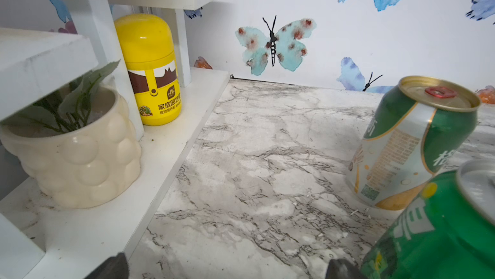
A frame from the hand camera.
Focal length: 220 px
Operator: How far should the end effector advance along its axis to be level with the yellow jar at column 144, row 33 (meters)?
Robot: Approx. 0.207 meters.
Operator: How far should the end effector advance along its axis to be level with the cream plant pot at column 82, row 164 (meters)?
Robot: Approx. 0.089 meters.
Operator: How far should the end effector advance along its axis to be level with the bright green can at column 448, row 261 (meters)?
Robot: Approx. 0.008 meters.
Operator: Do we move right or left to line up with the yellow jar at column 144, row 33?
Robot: Should be left.
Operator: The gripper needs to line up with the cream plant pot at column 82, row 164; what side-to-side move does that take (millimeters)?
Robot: Maybe 117 millimeters left.
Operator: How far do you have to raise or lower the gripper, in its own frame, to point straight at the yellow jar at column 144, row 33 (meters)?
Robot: Move 0.083 meters up.
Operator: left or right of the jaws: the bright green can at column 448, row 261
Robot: Right for the bright green can at column 448, row 261.
